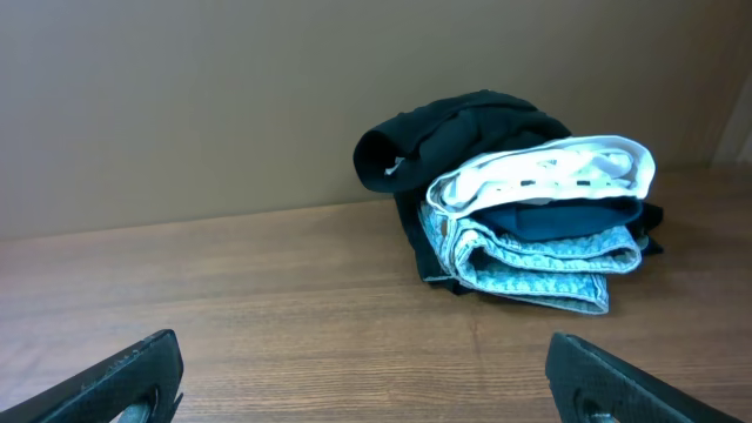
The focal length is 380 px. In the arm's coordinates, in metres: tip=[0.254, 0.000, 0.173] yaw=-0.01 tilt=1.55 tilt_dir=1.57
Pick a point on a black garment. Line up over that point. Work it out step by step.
Black garment: pixel (478, 122)
Going straight down, the gripper lands: below the picture
Error right in the picture ≈ 0.103 m
Error up in the picture ≈ 0.324 m
Picture right, in the arm's axes = (cos(yaw), sin(yaw)) = (cos(-0.01), sin(-0.01)) = (1.000, -0.010)
Picture up, in the arm's axes = (-sin(yaw), cos(yaw)) = (0.010, 1.000)
Move = error right · picture right + error up · picture up = 0.103 · (1.000, -0.010) + 0.324 · (0.010, 1.000) = (0.106, 0.323) m
Goal = tip + move = (0.254, 0.000) + (0.106, 0.323) = (0.360, 0.323) m
Distance to move = √(0.106² + 0.323²) = 0.340 m
Lined up before moving (within 0.02 m)? 0.340 ≥ 0.02, so no
